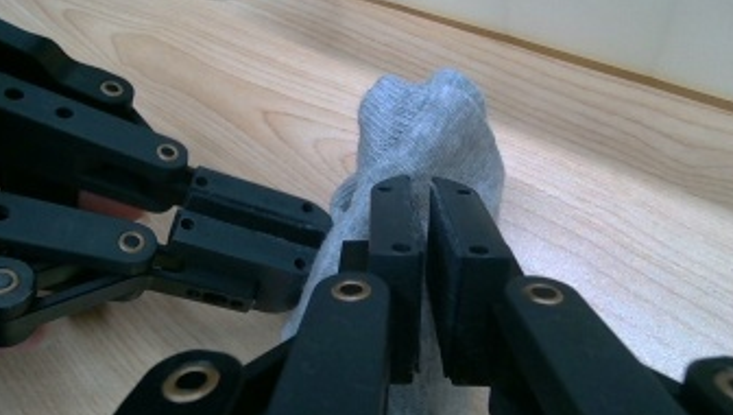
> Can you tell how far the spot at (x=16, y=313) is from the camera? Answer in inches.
3.3 in
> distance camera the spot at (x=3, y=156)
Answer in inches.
4.4 in
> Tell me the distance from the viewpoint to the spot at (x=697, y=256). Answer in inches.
5.0 in
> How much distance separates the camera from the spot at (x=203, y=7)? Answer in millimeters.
258 mm
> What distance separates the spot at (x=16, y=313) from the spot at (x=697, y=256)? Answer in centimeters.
15.7 cm
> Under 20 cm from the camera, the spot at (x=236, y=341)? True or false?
true
